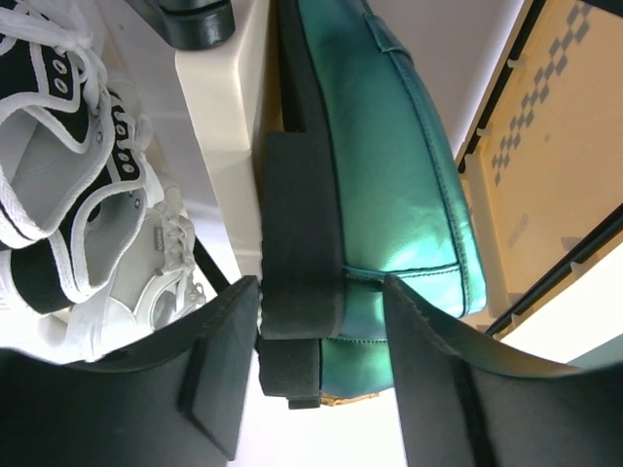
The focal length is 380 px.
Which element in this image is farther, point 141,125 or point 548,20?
point 141,125

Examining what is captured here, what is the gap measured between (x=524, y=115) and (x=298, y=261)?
285mm

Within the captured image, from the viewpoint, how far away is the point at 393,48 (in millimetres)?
181

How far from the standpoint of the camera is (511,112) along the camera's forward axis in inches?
13.97

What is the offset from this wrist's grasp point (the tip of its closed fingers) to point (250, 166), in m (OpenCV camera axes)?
(-0.029, -0.048, 0.012)

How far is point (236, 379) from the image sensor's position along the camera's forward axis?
0.11 metres

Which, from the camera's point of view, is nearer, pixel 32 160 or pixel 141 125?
pixel 32 160

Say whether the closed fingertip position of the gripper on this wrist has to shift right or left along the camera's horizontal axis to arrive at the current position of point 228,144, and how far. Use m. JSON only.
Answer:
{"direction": "left", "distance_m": 0.036}

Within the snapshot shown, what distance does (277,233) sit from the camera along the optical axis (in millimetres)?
151

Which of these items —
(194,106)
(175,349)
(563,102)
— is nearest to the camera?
(175,349)

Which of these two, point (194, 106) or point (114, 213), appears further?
point (114, 213)

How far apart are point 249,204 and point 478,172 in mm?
319

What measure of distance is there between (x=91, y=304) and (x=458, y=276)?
34.7cm

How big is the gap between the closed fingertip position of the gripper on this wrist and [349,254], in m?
0.02

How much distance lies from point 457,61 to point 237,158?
32.9 cm

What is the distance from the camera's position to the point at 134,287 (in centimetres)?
37.8

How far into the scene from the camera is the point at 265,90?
0.573 ft

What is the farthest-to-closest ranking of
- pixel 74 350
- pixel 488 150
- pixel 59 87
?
pixel 488 150 > pixel 74 350 > pixel 59 87

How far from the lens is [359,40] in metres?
0.18

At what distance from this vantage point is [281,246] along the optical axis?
0.15 metres

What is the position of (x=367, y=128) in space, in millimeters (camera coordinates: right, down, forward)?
(22, -46, 167)

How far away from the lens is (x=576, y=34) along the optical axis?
0.27 meters

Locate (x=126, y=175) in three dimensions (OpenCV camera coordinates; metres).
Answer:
(-0.146, -0.045, 0.289)

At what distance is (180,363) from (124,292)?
1.128 ft

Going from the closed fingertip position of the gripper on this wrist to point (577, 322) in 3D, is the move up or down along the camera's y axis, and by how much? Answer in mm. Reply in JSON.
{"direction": "down", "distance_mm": 38}

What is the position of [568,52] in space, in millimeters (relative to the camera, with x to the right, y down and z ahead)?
(183, -133, 274)

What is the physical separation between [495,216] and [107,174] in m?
0.34
